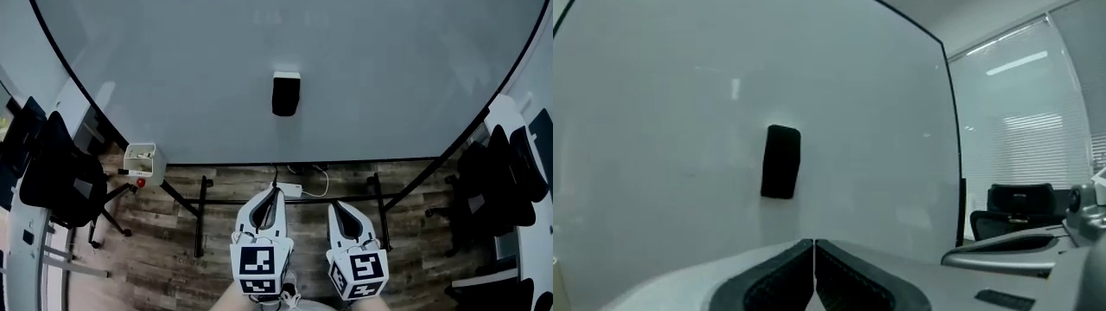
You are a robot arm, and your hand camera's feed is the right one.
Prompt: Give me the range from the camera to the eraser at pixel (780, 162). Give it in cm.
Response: ~26.4 cm

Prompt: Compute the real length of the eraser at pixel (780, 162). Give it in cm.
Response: ~10.8 cm

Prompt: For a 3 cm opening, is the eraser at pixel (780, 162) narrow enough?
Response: No

